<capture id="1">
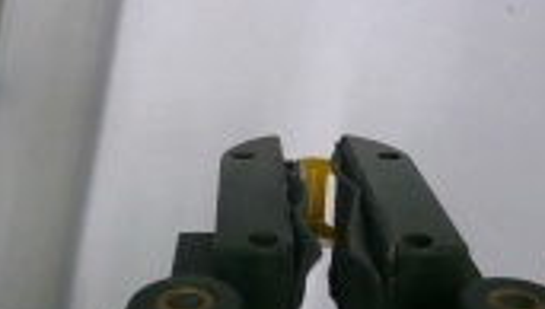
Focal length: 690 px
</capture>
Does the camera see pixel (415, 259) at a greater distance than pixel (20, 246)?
no
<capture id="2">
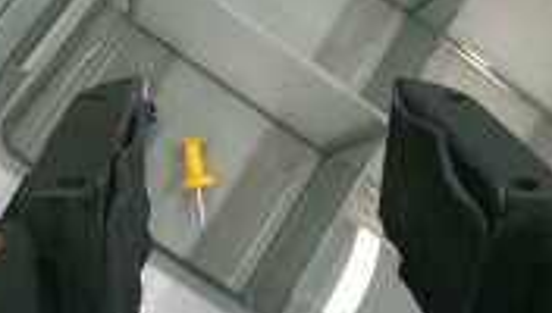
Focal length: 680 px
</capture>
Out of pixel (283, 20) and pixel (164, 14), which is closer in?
pixel (164, 14)
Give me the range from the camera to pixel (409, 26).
18.9 centimeters
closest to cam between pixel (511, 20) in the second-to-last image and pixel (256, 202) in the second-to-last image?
pixel (256, 202) in the second-to-last image
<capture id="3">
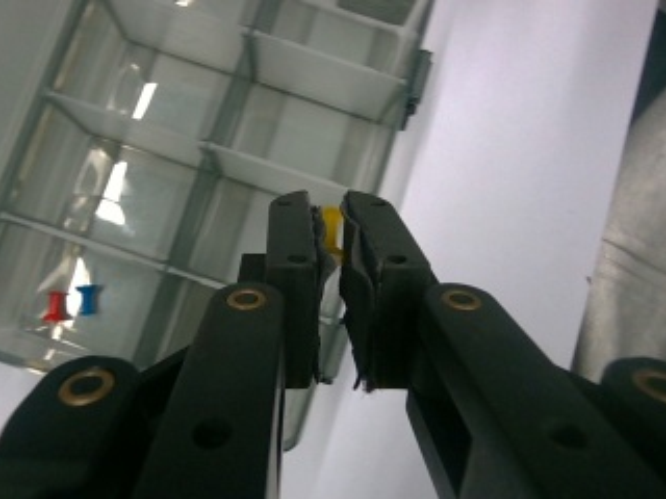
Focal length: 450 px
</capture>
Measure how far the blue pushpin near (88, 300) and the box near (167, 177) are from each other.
6.5 centimeters
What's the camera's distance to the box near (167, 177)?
20.1 centimeters
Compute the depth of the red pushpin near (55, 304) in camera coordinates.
18.4 centimeters
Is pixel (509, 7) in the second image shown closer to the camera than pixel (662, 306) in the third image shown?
yes
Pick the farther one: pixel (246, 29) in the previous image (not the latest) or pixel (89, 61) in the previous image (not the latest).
pixel (89, 61) in the previous image (not the latest)
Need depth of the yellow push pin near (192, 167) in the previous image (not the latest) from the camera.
16.9 centimeters
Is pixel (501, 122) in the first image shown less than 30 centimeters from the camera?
yes
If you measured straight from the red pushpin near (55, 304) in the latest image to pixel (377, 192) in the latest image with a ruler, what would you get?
14.5 centimeters
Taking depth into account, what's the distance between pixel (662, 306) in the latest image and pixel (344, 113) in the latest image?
21.2 centimeters
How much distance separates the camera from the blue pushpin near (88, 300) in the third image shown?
18.8 centimeters
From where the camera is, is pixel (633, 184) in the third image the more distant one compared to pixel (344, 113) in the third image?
yes
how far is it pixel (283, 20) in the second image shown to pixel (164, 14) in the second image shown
4.0 centimeters
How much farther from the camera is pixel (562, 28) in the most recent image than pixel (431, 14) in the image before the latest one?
6.0 centimeters
